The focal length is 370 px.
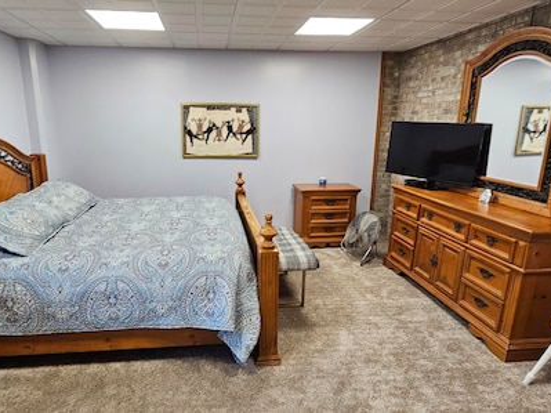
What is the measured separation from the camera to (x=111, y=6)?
2594 millimetres

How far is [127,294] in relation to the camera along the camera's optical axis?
2.07m

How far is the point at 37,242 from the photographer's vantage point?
7.56ft

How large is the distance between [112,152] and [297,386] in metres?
3.40

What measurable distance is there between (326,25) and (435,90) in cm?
140

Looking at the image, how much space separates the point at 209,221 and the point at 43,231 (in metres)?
1.15

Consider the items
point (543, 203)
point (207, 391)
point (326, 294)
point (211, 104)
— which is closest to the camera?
point (207, 391)

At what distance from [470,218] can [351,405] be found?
1582 millimetres

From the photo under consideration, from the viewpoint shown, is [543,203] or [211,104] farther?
[211,104]

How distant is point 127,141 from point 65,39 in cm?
119

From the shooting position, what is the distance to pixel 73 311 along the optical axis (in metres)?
2.04

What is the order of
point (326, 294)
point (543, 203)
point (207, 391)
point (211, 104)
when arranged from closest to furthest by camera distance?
point (207, 391) → point (543, 203) → point (326, 294) → point (211, 104)

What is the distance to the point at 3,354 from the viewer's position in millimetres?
2093

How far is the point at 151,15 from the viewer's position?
2.92 metres

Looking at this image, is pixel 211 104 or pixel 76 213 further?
pixel 211 104

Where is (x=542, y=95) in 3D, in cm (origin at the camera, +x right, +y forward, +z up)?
(184, 273, 77)

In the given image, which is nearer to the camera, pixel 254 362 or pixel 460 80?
pixel 254 362

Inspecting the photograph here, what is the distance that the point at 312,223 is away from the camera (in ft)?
14.7

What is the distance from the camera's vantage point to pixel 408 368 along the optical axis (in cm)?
234

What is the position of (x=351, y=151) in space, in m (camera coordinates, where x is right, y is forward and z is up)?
(0.94, 4.79, 0.70)

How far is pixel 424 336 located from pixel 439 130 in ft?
6.09

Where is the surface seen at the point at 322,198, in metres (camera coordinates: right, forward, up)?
(0.54, 4.45, 0.10)

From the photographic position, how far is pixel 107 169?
430 centimetres
